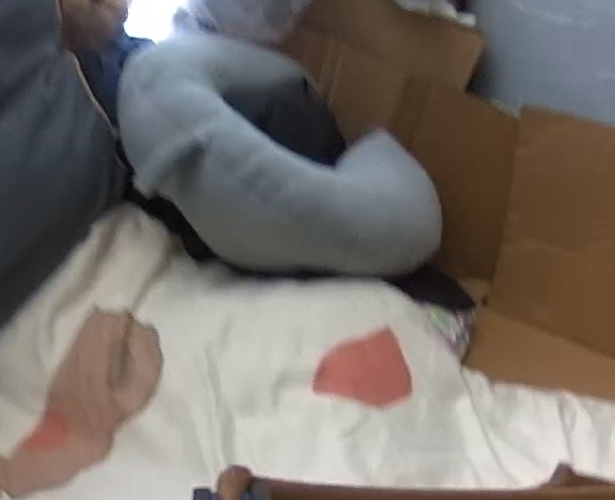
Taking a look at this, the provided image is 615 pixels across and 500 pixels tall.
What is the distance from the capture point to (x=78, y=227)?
41.4 centimetres

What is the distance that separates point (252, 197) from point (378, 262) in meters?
0.11

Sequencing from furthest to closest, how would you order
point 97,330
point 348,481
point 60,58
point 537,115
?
point 537,115 → point 60,58 → point 97,330 → point 348,481

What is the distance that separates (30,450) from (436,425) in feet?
0.83

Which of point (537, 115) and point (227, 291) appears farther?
point (537, 115)

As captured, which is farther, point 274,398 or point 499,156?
point 499,156

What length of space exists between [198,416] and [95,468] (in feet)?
0.22

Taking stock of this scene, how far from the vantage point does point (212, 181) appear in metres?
0.40

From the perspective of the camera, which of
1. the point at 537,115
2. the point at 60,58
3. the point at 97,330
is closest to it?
the point at 97,330

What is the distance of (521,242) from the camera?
22.95 inches

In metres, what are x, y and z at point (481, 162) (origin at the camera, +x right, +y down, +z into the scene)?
(0.170, -0.088, 0.578)

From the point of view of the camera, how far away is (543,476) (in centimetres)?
35.1

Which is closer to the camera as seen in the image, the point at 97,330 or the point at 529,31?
the point at 97,330

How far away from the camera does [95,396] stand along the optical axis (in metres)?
0.35

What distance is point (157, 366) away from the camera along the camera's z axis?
36.0cm

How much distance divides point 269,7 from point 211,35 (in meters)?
0.07

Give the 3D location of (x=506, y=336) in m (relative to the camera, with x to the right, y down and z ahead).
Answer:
(0.195, 0.078, 0.573)

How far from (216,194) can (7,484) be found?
0.736 ft

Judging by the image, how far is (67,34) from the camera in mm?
490

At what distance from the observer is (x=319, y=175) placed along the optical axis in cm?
42.4

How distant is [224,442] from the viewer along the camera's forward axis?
0.33 metres

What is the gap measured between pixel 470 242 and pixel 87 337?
0.40 metres

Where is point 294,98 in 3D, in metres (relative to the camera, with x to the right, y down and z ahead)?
(-0.009, -0.133, 0.528)
